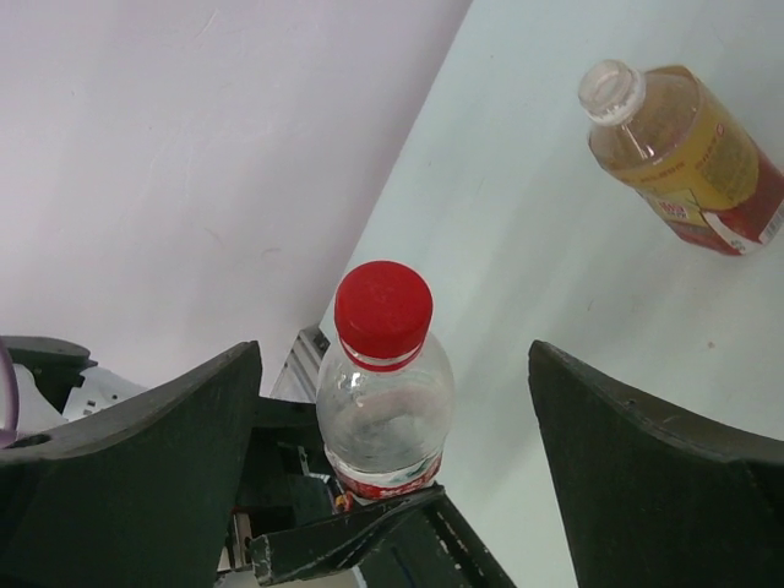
A helper must lay a rope straight from the camera to one object. Which requires the longest rope, the red cap at (363, 312) or the white cap at (610, 92)? Answer: the white cap
If the gripper pushed the white cap at (610, 92) sideways away from itself, which way would the white cap at (610, 92) slide, right or left, from the camera's view? Answer: right
If this image were projected onto a thin screen and watched from in front of the screen, would the white cap at (610, 92) appear to the left or right of the red cap at (363, 312)? Answer: right
